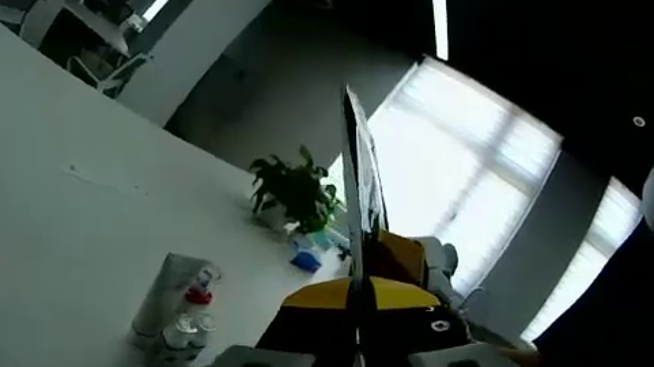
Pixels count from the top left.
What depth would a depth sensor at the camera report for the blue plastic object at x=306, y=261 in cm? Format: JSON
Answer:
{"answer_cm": 99.5}
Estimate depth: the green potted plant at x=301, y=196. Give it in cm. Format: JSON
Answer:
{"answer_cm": 113.7}
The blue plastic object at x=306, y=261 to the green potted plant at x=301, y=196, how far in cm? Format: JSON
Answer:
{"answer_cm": 26.8}
